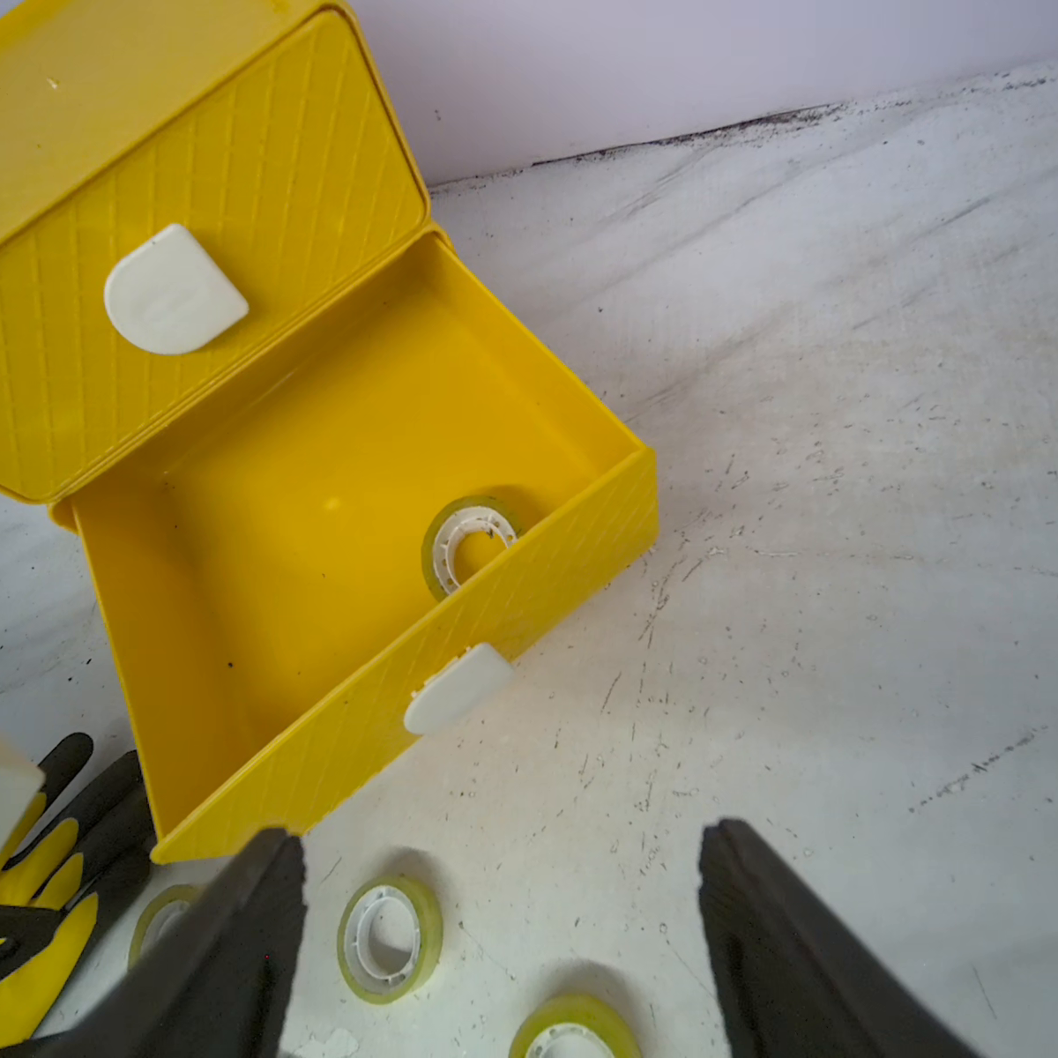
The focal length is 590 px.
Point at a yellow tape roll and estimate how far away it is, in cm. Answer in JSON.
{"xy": [572, 1019], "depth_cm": 22.1}
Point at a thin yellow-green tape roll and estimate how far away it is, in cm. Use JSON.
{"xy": [378, 982], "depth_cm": 24.9}
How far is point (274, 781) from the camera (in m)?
0.183
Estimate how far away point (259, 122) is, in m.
0.181
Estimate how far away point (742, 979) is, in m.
0.076
